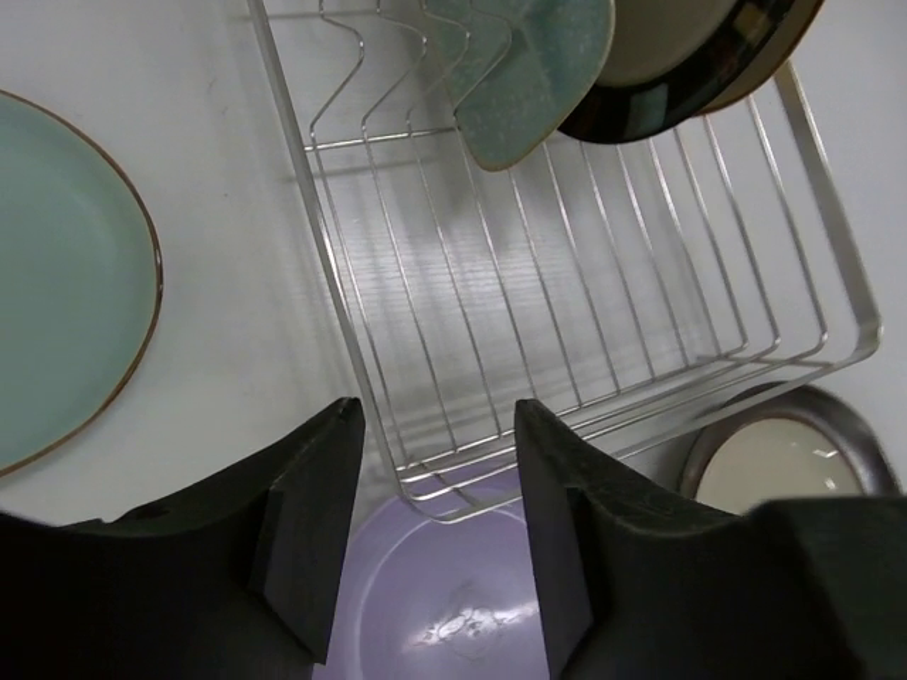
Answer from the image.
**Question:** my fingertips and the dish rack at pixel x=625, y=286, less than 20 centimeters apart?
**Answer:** nope

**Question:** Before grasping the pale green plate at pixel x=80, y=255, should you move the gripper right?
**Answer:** nope

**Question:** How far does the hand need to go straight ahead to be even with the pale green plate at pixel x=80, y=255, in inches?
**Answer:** Close to 5.4 inches.

